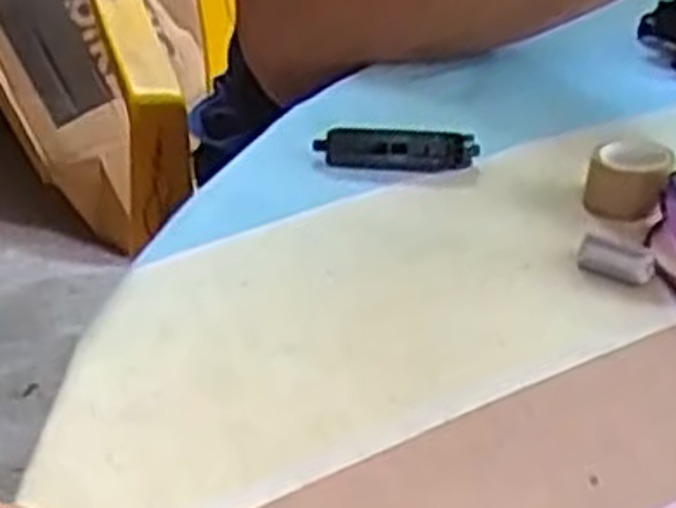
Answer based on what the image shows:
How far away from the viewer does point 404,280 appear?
479 millimetres

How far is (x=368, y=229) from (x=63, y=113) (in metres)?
1.578

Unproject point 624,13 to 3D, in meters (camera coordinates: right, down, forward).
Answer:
(0.167, -0.140, 0.700)

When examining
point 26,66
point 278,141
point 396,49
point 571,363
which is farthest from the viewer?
point 26,66

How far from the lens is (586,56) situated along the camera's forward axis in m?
0.690

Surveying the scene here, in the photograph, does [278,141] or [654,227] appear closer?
[654,227]

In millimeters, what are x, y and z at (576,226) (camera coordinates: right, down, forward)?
(106, -12, 530)

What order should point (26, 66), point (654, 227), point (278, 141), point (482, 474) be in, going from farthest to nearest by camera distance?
point (26, 66) > point (278, 141) > point (654, 227) > point (482, 474)

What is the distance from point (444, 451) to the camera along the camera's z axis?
1.322 ft

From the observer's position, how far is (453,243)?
0.507 m

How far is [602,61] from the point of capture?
2.264 feet

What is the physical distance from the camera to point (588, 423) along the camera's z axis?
1.375 ft

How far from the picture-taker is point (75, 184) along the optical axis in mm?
1983

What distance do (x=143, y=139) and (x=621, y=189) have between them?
66.7 cm

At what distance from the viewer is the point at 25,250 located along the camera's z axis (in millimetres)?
1944

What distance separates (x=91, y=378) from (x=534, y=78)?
350mm

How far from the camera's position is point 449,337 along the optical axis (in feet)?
1.483

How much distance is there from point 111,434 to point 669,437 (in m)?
0.196

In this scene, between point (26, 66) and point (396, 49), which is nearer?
point (396, 49)

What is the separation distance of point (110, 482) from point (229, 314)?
9.6 cm

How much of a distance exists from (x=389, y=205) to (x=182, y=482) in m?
0.192

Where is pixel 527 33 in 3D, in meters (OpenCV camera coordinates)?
(0.102, -0.119, 0.648)

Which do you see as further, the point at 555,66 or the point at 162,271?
the point at 555,66
